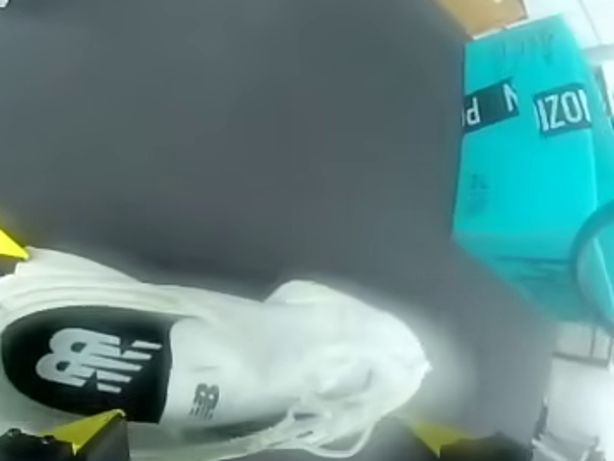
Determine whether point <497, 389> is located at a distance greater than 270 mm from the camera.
yep
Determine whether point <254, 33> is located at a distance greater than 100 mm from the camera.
yep
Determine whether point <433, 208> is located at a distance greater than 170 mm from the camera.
yep
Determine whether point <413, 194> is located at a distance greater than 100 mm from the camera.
yep
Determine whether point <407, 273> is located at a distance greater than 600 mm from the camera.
nope
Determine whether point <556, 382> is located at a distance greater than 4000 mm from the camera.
nope
